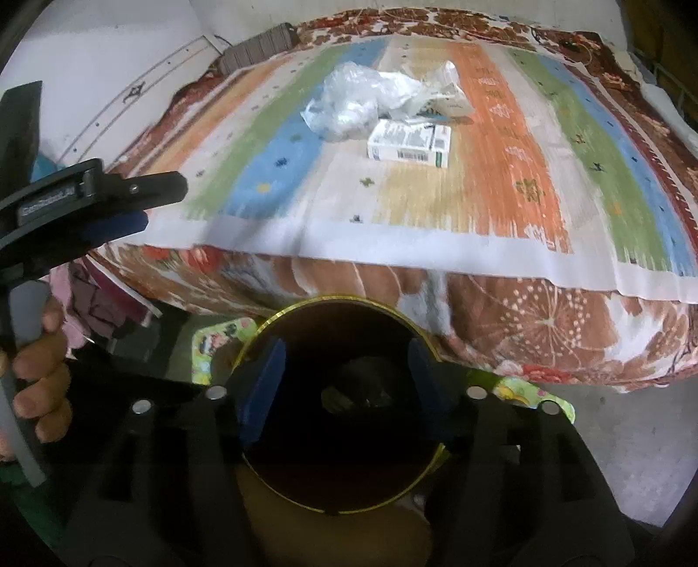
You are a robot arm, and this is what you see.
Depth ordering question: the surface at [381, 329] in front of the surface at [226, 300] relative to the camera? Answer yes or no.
yes
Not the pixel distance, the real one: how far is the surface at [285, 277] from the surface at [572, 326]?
I get 0.320 m.
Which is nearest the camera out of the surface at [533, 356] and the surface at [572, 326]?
It's the surface at [572, 326].
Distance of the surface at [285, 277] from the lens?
It's roughly 0.304 m from the lens.
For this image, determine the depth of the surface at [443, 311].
Maybe 0.255 m.
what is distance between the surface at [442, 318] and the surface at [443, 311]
0.009 m
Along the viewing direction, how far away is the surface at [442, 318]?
It's 0.261 m away.
